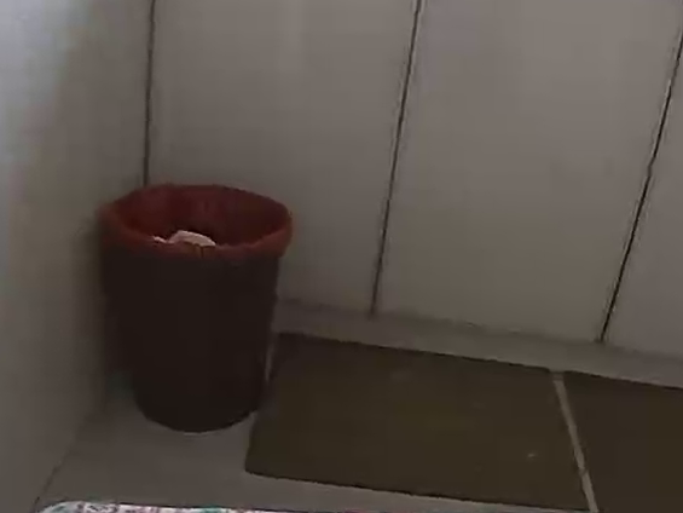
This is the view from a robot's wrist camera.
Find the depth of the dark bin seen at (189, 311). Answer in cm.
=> 96.1 centimeters
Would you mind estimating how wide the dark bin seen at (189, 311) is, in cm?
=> 23.4 centimeters
